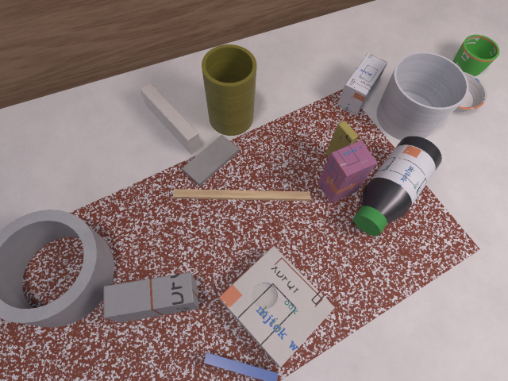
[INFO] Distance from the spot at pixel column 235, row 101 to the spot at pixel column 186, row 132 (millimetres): 64
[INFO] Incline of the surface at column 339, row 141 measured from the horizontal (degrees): 90
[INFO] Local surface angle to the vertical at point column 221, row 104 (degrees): 1
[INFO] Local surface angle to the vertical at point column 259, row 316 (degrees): 90
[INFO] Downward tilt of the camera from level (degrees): 65
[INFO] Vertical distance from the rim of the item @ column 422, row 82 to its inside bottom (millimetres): 59
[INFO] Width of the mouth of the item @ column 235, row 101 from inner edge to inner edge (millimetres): 47
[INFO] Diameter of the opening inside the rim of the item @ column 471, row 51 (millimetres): 40
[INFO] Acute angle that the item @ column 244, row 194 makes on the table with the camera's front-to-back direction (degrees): 86
